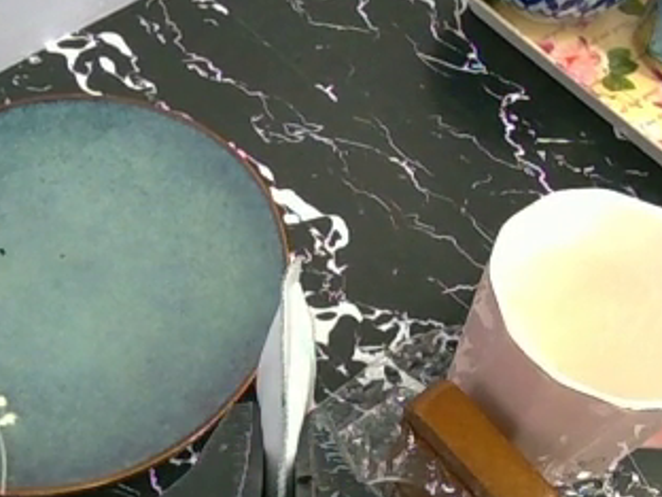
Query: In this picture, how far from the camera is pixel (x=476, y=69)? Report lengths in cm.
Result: 50 cm, roughly.
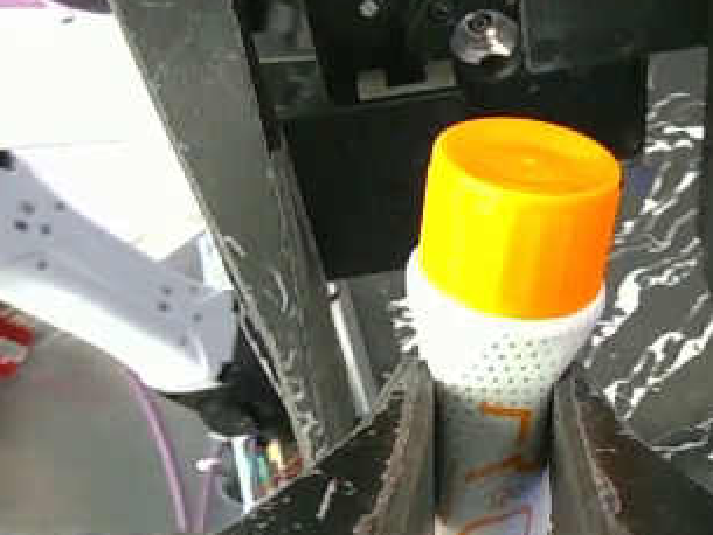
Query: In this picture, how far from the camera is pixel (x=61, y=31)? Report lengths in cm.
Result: 33 cm, roughly.
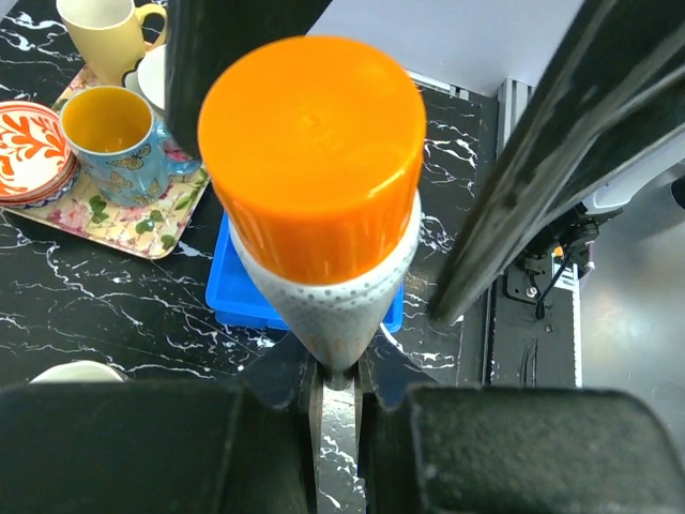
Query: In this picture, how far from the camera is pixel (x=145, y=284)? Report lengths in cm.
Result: 48 cm, roughly.
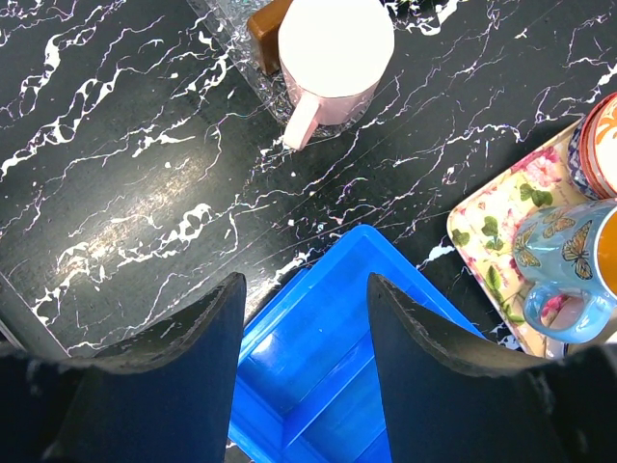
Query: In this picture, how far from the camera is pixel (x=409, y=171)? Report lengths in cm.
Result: 39 cm, roughly.
